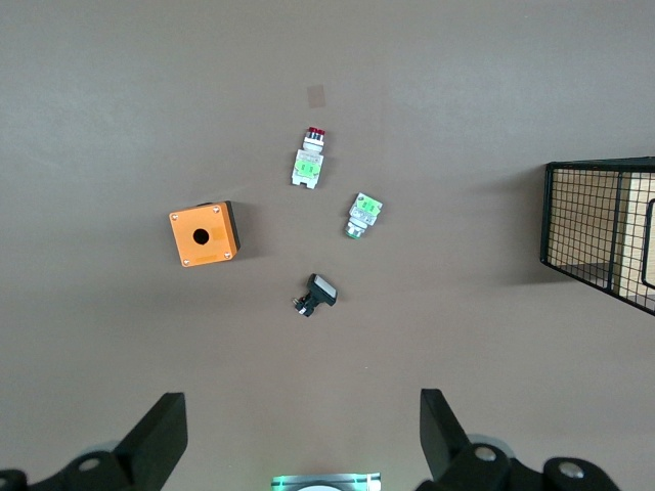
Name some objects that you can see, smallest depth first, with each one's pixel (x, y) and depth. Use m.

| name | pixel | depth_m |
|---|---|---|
| black wire basket | [597, 231] | 0.510 |
| orange box | [207, 233] | 0.548 |
| white green switch component | [307, 168] | 0.559 |
| white green switch component | [364, 212] | 0.574 |
| black plastic connector | [320, 291] | 0.593 |

